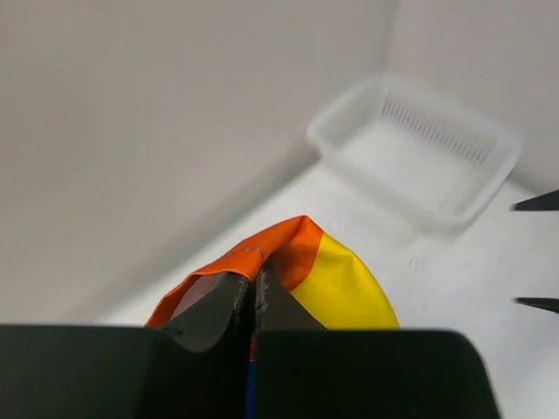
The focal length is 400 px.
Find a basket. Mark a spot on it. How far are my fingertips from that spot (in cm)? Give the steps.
Where the fingertips would meet: pixel (256, 255), depth ≈ 14.9 cm
Basket: pixel (431, 159), depth ≈ 85.4 cm
Forward = object depth - fingertip depth = 85.4 - 14.9 = 70.5 cm
Right of the fingertips ≈ 35.2 cm
Down from the fingertips ≈ -12.8 cm
Straight-line distance = √(forward² + right² + down²) = √(70.5² + 35.2² + (-12.8)²) = 79.8 cm
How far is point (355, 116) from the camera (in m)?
0.88
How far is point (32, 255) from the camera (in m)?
0.50
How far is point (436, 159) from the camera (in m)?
0.85
